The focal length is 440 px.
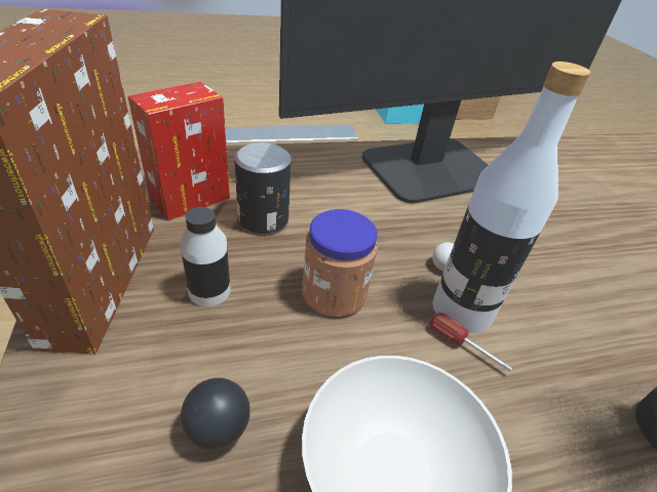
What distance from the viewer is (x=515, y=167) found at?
1.318ft

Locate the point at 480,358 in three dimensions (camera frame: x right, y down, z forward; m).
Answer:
(0.174, 0.128, 0.503)

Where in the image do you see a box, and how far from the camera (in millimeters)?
[67, 180], 381 millimeters

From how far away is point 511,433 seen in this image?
0.438m

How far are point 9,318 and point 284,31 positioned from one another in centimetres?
147.3

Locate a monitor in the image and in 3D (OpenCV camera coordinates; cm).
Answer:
(428, 69), at (15.0, -26.5, 66.0)

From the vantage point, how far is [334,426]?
406 millimetres

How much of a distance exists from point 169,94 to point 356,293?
350 millimetres

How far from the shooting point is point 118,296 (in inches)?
19.99

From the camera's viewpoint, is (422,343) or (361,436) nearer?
(361,436)

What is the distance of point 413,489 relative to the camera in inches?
15.19

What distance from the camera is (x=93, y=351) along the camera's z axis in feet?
1.498

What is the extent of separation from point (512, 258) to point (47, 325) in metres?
0.466

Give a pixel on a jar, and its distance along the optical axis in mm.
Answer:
(339, 261), 467 mm

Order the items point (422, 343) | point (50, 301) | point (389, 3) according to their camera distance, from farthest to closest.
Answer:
point (389, 3) > point (422, 343) > point (50, 301)

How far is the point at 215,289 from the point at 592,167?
0.778 metres

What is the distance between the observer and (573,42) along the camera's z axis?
74.3 cm

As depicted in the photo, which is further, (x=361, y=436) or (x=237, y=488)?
(x=361, y=436)

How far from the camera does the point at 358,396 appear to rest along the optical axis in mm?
427

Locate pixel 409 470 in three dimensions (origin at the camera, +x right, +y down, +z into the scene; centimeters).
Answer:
(7.3, 20.3, 39.7)
